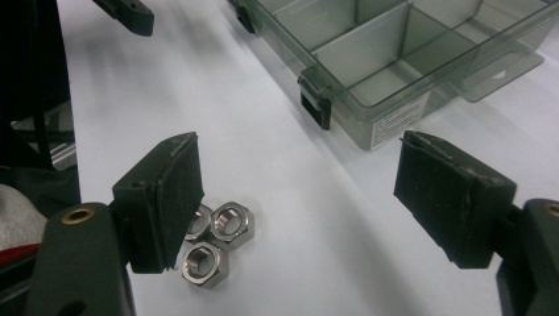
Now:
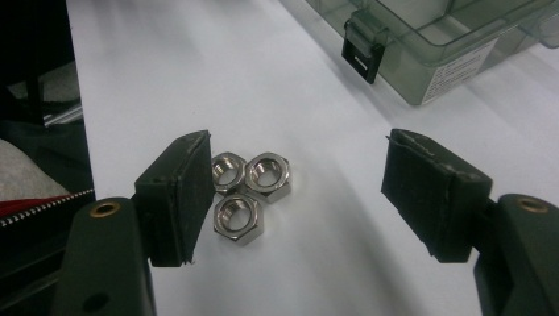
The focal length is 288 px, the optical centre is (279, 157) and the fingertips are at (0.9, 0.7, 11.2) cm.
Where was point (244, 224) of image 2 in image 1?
[209, 270]
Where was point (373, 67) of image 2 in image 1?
[325, 117]
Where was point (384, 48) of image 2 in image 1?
[330, 102]
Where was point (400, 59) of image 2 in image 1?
[345, 112]
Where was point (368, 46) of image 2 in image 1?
[316, 101]
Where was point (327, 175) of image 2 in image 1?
[289, 218]
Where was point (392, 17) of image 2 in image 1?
[330, 79]
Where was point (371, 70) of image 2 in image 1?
[323, 120]
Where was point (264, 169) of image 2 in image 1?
[227, 218]
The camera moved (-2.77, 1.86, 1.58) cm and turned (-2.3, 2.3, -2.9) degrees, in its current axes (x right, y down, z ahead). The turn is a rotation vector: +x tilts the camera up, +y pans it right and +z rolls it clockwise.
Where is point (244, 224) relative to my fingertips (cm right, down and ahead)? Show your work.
Same point in image 1: (209, 270)
Lens distortion: small
Corrected for the turn = (209, 270) rotated by (2.3, -2.3, 2.9) degrees = (192, 254)
Disparity in x = 192 - 244 = -52 px
Pixels from centre = 192 - 279 = -87 px
Depth = (focal length * move right - pixels from centre * move ahead) / disparity = (288 * (-2.77) - (-87) * 1.58) / (-52) = (-797.76 - (-137.46)) / (-52) = -660.3 / (-52) = 12.7 cm
Right of the camera = (x - centre x) * depth / focal length = (244 - 279) * 12.7 / 288 = -1.5 cm
Down from the camera = (y - centre y) * depth / focal length = (224 - 157) * 12.7 / 288 = 3.0 cm
Offset = (right, down, depth) - fingertips = (-1.5, 3.0, 12.7) - (0.9, 0.7, 11.2) = (-2.4, 2.3, 1.5) cm
Is that point where the fingertips would close? no
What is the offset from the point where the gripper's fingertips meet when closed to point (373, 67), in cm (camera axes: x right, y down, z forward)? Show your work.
Same point in image 1: (325, 117)
Lens distortion: small
Corrected for the turn = (325, 117) rotated by (2.3, -2.3, 2.9) degrees = (316, 108)
Disparity in x = 316 - 373 = -57 px
Pixels from centre = 316 - 279 = 37 px
Depth = (focal length * move right - pixels from centre * move ahead) / disparity = (288 * (-2.77) - 37 * 1.58) / (-57) = (-797.76 - 58.46) / (-57) = -856.22 / (-57) = 15.0 cm
Right of the camera = (x - centre x) * depth / focal length = (373 - 279) * 15.0 / 288 = 4.9 cm
Down from the camera = (y - centre y) * depth / focal length = (67 - 157) * 15.0 / 288 = -4.7 cm
Offset = (right, down, depth) - fingertips = (4.9, -4.7, 15.0) - (0.9, 0.7, 11.2) = (4.0, -5.4, 3.8) cm
Is that point where the fingertips would close? no
